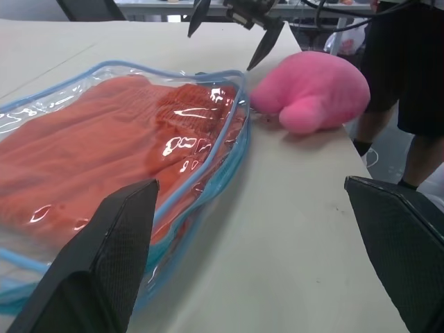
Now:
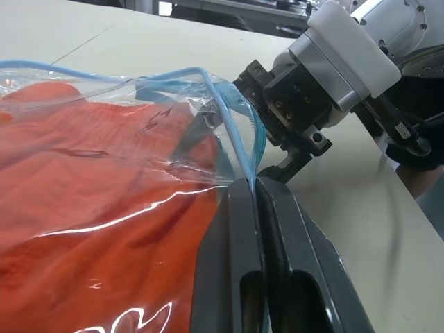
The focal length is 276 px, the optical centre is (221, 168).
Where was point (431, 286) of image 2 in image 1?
[342, 171]
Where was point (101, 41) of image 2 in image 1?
[104, 48]
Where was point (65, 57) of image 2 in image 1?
[75, 61]
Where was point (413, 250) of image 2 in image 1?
[336, 152]
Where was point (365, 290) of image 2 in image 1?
[285, 174]
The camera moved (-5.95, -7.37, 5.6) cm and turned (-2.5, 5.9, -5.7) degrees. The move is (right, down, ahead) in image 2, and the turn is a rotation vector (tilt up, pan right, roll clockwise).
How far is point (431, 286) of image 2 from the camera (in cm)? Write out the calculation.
Match in image 1: (342, 171)
Lens distortion: small
With the camera's turn undone = (342, 171) rotated by (2.5, -5.9, 5.7) degrees = (309, 169)
Parallax in x = 309 - 431 = -122 px
Pixels from centre = 309 - 221 = 88 px
Depth = (focal length * move right - pixels from centre * move ahead) / parallax = (276 * (-5.95) - 88 * 5.6) / (-122) = (-1642.2 - 492.8) / (-122) = -2135 / (-122) = 17.5 cm
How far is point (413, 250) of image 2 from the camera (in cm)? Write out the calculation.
Match in image 1: (336, 152)
Lens distortion: small
With the camera's turn undone = (336, 152) rotated by (2.5, -5.9, 5.7) degrees = (306, 150)
Parallax in x = 306 - 413 = -107 px
Pixels from centre = 306 - 221 = 85 px
Depth = (focal length * move right - pixels from centre * move ahead) / parallax = (276 * (-5.95) - 85 * 5.6) / (-107) = (-1642.2 - 476) / (-107) = -2118.2 / (-107) = 19.8 cm
